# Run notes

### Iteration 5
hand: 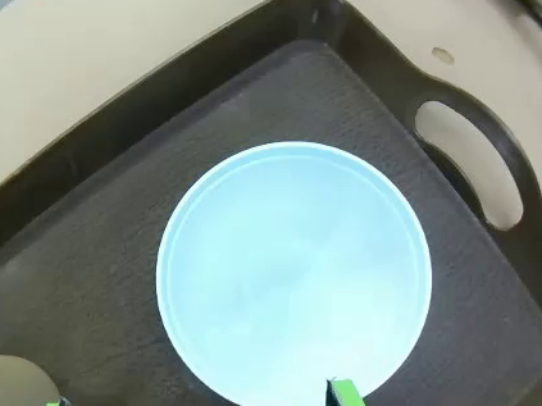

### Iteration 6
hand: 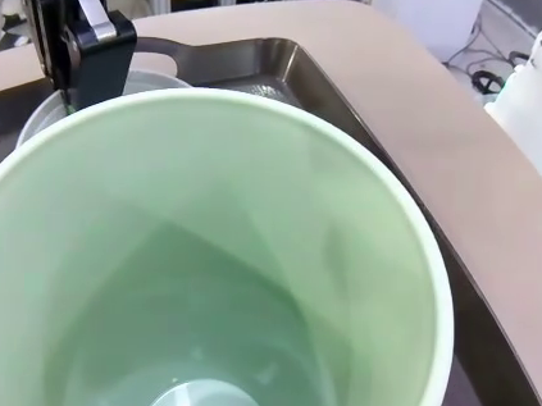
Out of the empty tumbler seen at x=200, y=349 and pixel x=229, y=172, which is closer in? pixel x=229, y=172
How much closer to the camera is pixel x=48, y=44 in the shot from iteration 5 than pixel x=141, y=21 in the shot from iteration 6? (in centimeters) 15.6
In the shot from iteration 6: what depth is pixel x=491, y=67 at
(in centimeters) 216.0
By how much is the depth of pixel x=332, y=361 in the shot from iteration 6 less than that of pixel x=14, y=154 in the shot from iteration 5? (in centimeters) 12.7
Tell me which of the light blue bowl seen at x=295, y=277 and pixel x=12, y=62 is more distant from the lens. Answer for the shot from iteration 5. pixel x=12, y=62
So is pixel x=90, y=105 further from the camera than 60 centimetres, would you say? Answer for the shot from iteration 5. No
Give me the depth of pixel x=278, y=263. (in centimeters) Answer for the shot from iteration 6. 13.3
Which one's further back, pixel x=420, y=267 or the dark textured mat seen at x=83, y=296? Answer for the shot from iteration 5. dark textured mat seen at x=83, y=296
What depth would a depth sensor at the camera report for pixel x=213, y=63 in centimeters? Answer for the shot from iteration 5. 25.6
